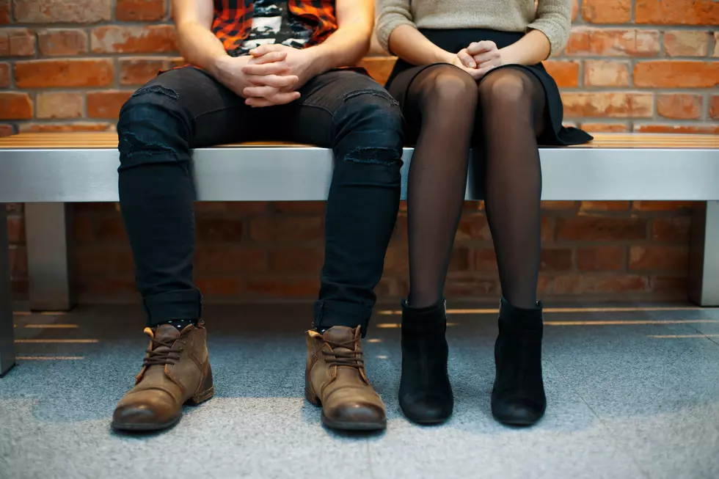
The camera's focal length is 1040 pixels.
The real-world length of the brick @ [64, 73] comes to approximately 0.7 feet.
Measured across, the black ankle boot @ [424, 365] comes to 0.2 feet.
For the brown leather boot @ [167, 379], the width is 0.4 feet.
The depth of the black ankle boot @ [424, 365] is 5.5 feet.
